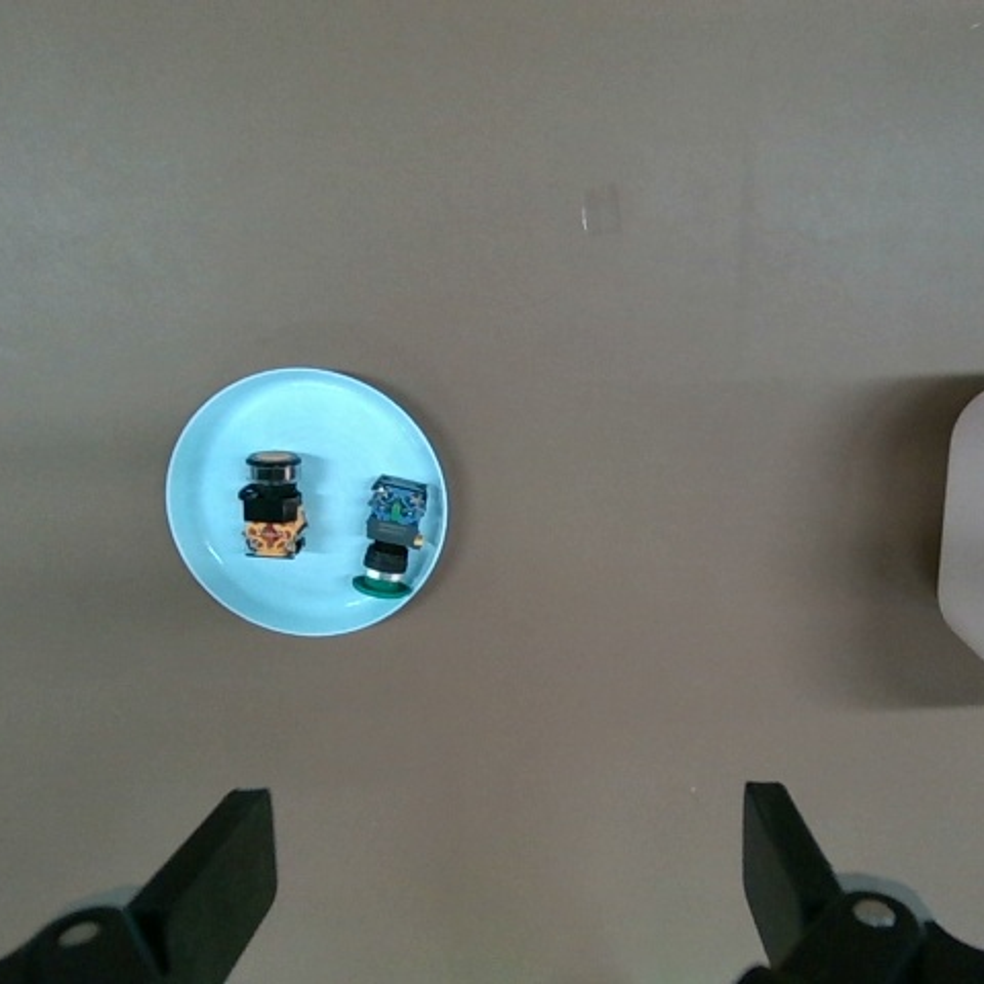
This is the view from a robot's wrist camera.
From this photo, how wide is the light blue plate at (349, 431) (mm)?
186 mm

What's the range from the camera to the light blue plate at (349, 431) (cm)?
53.4 cm

